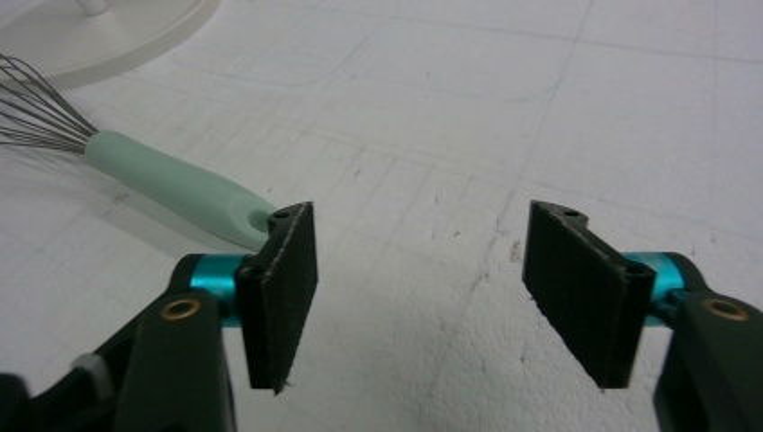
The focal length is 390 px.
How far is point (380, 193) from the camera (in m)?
0.186
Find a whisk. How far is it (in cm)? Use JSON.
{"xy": [40, 121], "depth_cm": 26.3}
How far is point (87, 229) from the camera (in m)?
0.196
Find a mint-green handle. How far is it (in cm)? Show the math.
Position in the image: (189, 189)
Opposite edges: (168, 207), (190, 164)
Size in pixels = sqrt((190 - 168)**2 + (207 - 164)**2) = 48 px
Physical size ~ 2.2 cm
Distance from the camera = focal length * physical size / size in pixels = 390 * 2.2 / 48 = 17.9 cm
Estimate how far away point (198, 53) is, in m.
0.296
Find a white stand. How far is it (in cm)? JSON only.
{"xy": [83, 40], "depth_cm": 31.1}
